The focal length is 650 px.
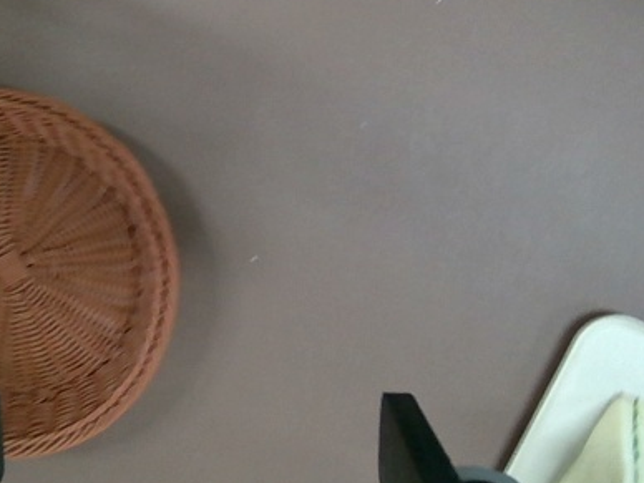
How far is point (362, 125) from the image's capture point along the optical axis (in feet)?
1.715

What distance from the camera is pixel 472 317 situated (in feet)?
1.807

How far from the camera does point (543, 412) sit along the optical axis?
560 mm

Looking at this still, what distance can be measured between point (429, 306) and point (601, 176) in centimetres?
17.0

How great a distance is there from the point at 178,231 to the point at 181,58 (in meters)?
0.142

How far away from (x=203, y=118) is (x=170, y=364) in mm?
210

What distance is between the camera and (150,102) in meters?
0.511

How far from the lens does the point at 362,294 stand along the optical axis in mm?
544

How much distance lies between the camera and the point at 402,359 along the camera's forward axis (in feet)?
1.818

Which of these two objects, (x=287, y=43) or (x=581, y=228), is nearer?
(x=287, y=43)

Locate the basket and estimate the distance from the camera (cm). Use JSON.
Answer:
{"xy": [0, 264], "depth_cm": 50.9}

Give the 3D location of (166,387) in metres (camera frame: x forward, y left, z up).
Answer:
(0.548, 0.134, -0.125)

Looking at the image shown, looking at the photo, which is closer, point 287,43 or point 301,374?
point 287,43

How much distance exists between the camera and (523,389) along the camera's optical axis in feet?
1.844

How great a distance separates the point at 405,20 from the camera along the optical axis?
512 mm

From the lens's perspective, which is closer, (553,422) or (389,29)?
(389,29)

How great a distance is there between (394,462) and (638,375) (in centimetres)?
48.9

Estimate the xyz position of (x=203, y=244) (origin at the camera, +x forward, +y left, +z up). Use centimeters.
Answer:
(53.1, 9.9, -0.3)
